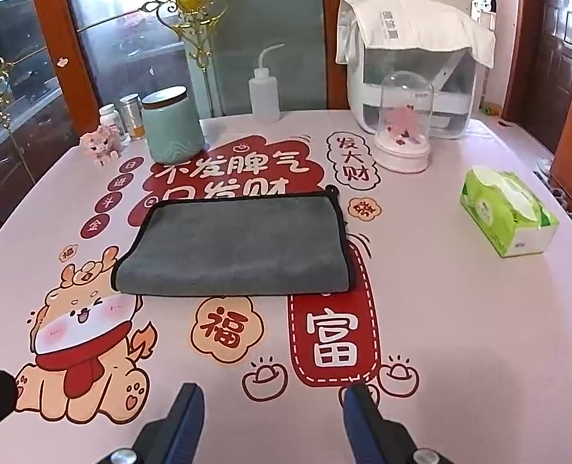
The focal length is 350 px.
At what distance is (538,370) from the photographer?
0.951ft

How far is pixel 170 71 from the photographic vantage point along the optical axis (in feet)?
2.564

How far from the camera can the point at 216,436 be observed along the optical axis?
10.62 inches

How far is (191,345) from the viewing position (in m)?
0.347

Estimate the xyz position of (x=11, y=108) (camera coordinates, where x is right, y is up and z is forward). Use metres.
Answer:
(-1.399, 0.746, 1.314)

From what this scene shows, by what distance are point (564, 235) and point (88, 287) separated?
0.762 meters

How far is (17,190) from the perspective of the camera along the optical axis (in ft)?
3.753

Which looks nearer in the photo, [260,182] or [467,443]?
[467,443]

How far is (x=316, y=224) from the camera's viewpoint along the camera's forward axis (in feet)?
1.513

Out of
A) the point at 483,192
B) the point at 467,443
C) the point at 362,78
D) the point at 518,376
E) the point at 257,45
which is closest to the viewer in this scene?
the point at 467,443

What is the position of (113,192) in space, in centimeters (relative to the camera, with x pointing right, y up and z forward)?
(-32.7, 8.8, 60.7)

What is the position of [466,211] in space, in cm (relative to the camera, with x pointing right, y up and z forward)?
(28.3, 4.3, 49.7)

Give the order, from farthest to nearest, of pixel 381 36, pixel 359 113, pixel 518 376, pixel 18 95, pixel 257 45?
pixel 18 95, pixel 257 45, pixel 359 113, pixel 381 36, pixel 518 376

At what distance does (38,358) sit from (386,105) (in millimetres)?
646

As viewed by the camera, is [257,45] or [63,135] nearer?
[257,45]

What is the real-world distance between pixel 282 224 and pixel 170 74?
58.6 cm

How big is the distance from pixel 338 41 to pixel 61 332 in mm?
771

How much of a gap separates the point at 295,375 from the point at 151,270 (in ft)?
0.710

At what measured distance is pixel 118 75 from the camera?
768 mm

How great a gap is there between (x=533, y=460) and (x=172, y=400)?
0.374 metres

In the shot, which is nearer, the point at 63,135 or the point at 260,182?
the point at 260,182

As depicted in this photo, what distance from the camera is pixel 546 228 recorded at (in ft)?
1.272

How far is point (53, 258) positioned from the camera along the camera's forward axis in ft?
1.582
